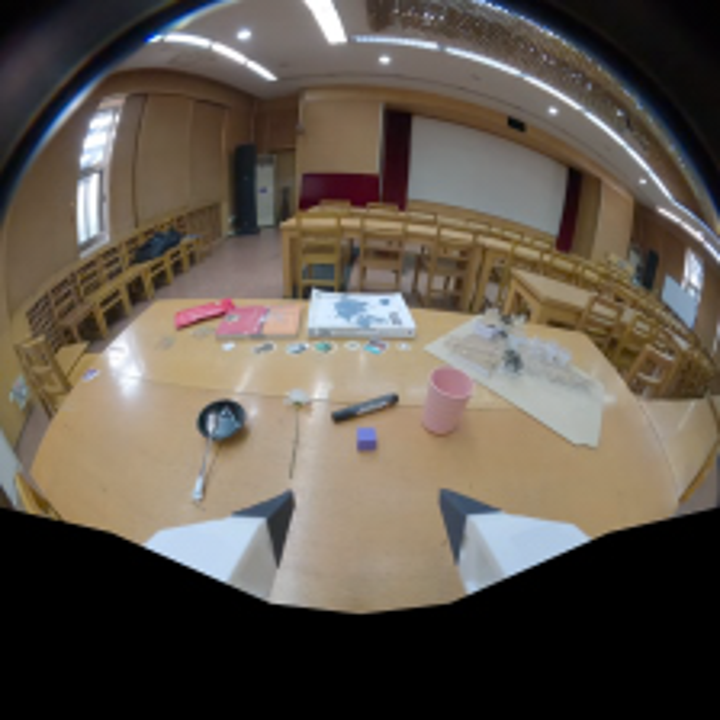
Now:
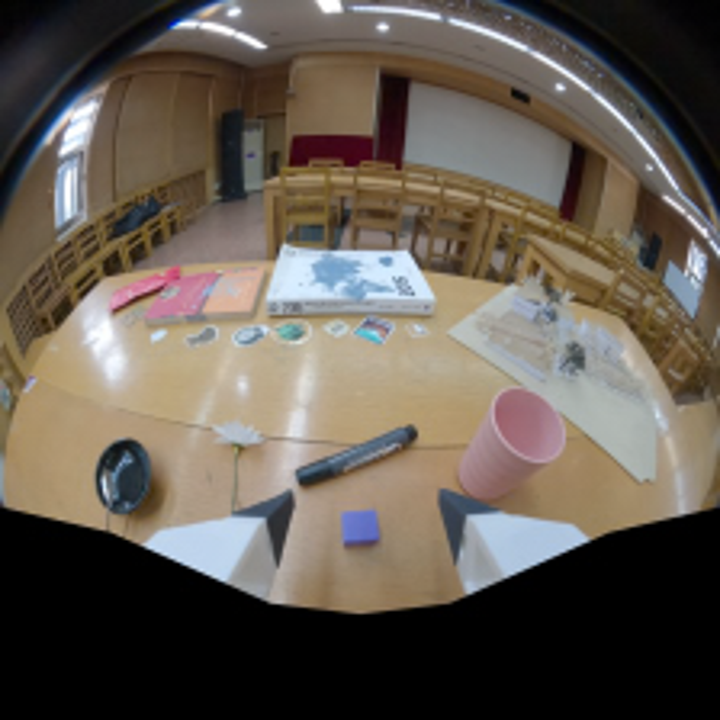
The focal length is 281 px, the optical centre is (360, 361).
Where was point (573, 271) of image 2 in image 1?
[547, 299]
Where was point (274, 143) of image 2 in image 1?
[285, 178]
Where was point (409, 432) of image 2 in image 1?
[394, 397]
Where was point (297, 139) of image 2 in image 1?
[306, 177]
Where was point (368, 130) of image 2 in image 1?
[373, 168]
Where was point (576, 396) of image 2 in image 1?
[516, 387]
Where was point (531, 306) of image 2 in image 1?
[489, 329]
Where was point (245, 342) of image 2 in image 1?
[294, 352]
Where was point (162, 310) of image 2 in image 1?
[229, 329]
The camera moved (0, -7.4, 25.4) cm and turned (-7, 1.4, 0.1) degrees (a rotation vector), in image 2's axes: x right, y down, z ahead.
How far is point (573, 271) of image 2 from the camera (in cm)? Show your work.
In image 1: (547, 299)
Lens distortion: too large to triangulate
Estimated depth ≈ 94.4 cm
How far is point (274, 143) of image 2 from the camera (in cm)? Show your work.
In image 1: (285, 178)
Lens distortion: too large to triangulate
Estimated depth ≈ 438.6 cm
